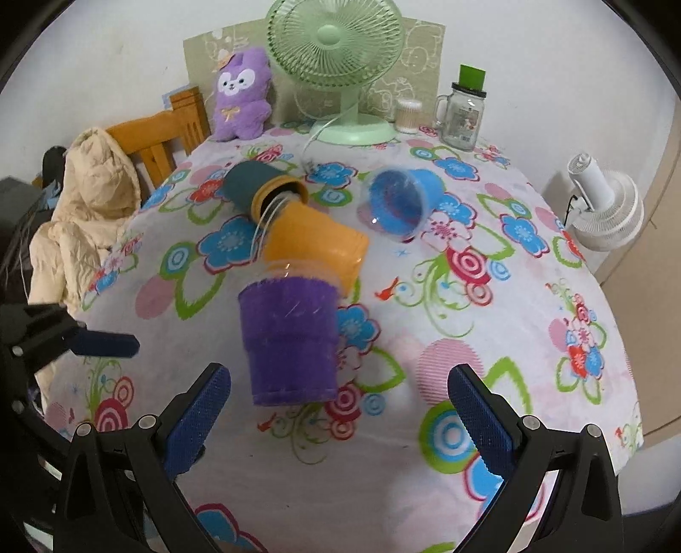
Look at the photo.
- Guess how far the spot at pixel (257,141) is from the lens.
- 45.5 centimeters
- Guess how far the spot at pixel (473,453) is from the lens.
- 14.2 centimeters
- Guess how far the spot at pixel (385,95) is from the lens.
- 47.4 centimeters
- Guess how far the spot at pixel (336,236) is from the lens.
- 19.2 centimeters
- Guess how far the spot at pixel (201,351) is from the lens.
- 19.3 centimeters
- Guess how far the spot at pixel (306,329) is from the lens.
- 13.8 centimeters
